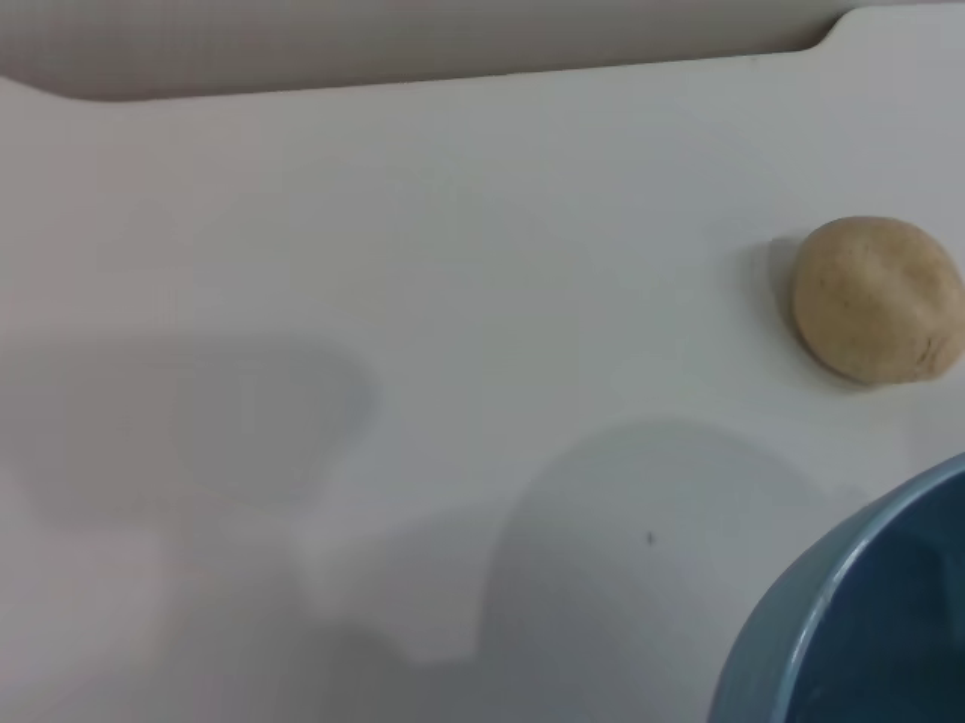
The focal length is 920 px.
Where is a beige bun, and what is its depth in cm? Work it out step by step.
Pixel: (878, 300)
Edges: (875, 217), (875, 386)
Apparent size = 386 − 217 = 169 px
True size ≈ 6.1 cm
Depth = focal length × true size / apparent size = 920 × 6.1 / 169 = 33.2 cm
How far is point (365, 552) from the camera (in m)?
0.26
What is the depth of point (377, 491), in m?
0.27
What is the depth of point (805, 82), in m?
0.41
